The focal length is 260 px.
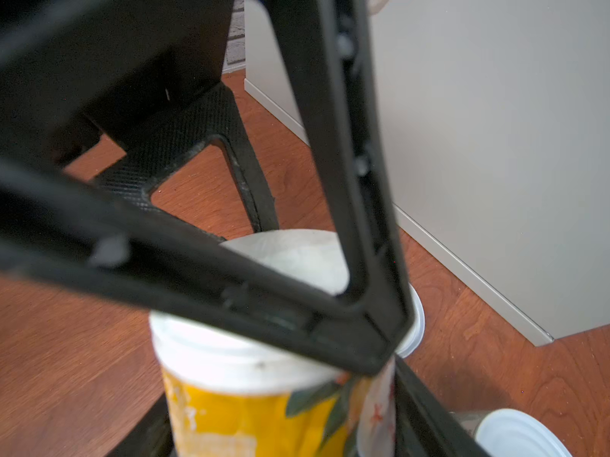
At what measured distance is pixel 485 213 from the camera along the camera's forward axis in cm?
25.5

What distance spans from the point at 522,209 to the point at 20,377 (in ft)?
1.420

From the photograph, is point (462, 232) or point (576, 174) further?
point (462, 232)

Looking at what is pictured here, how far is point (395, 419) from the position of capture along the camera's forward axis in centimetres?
8.3

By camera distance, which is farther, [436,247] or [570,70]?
[436,247]

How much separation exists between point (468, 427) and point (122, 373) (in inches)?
10.36

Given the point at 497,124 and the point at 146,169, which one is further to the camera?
the point at 497,124

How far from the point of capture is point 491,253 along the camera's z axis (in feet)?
0.885

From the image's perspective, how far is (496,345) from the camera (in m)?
0.275

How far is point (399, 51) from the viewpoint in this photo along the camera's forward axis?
241mm

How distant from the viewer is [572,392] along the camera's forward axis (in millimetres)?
263

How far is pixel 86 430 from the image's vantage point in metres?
0.186

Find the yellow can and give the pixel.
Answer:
(236,419)

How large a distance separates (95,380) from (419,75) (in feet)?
1.217

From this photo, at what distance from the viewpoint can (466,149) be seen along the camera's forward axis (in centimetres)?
24.0

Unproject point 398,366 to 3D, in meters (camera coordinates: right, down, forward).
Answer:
(0.030, 0.042, 0.086)

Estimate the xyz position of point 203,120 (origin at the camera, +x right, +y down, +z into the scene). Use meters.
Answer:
(-0.039, -0.039, 0.096)

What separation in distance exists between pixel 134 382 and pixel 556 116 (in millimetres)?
370
